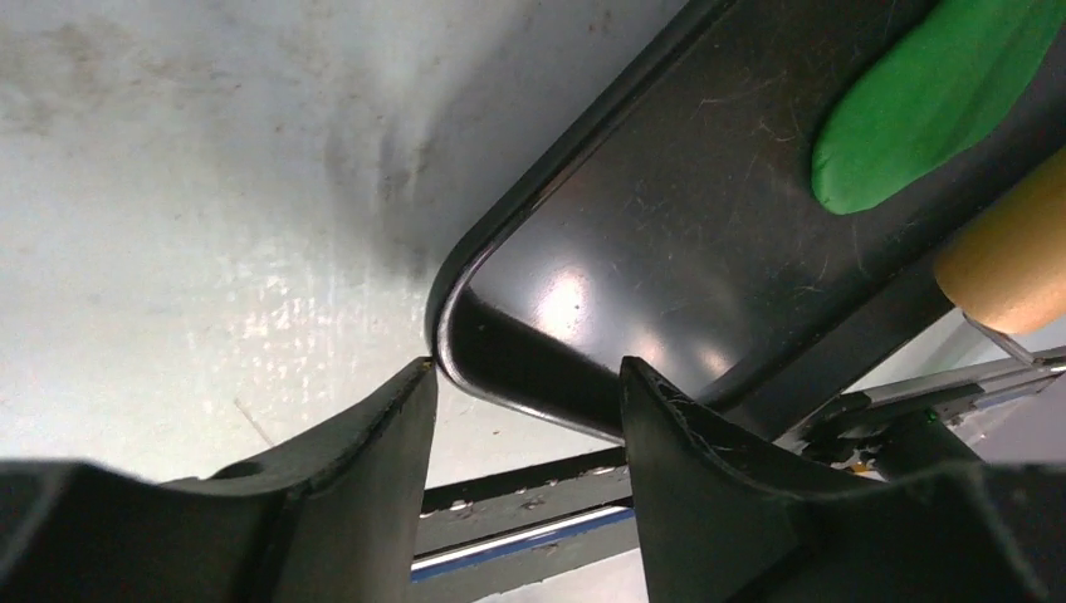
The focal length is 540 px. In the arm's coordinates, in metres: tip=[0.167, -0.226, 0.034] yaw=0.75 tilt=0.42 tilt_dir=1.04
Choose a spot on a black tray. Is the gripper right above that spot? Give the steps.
Black tray: at (660, 251)
Going straight down, the gripper lands at: (492, 300)
Gap right in the image ≈ 0.062 m
Gap up in the image ≈ 0.001 m
Image right, in the arm's axes = (cos(yaw), sin(yaw)) = (cos(0.75), sin(0.75)) = (0.732, 0.682)
Image up, in the arm's axes = (-sin(yaw), cos(yaw)) = (-0.682, 0.732)
Move = gap right * image right + gap up * image up = 0.062 * (0.732, 0.682) + 0.001 * (-0.682, 0.732) = (0.045, 0.043) m
New position = tip + move = (0.167, -0.226) + (0.045, 0.043) = (0.212, -0.183) m
Length of the move = sqrt(0.045^2 + 0.043^2) = 0.062 m
Lined up (within 0.02 m)? 0.062 >= 0.02, so no
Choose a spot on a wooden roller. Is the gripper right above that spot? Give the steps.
Wooden roller: at (1001, 264)
Going straight down, the gripper lands at: (492, 300)
Gap right in the image ≈ 0.167 m
Gap up in the image ≈ -0.001 m
Image right, in the arm's axes = (cos(yaw), sin(yaw)) = (cos(0.75), sin(0.75)) = (0.732, 0.682)
Image up, in the arm's axes = (-sin(yaw), cos(yaw)) = (-0.682, 0.732)
Move = gap right * image right + gap up * image up = 0.167 * (0.732, 0.682) + (-0.001) * (-0.682, 0.732) = (0.123, 0.113) m
New position = tip + move = (0.167, -0.226) + (0.123, 0.113) = (0.290, -0.113) m
Length of the move = sqrt(0.123^2 + 0.113^2) = 0.167 m
Lined up (within 0.02 m)? 0.167 >= 0.02, so no
